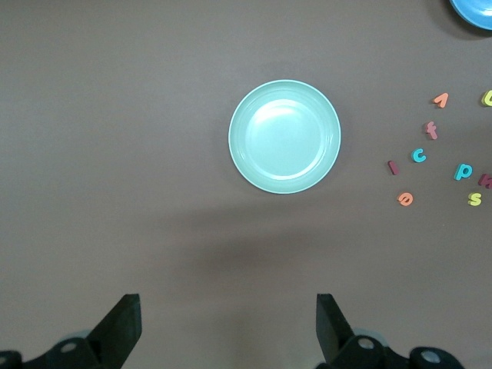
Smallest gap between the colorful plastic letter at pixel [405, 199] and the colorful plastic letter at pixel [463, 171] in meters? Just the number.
0.083
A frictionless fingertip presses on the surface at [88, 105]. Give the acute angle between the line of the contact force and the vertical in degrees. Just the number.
0
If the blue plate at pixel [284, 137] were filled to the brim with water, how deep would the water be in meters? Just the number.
0.019
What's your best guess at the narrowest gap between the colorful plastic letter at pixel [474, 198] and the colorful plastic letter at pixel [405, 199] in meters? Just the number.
0.107
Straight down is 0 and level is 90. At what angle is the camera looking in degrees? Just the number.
9
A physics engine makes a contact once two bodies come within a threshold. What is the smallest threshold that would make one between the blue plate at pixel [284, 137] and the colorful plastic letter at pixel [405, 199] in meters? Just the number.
0.149
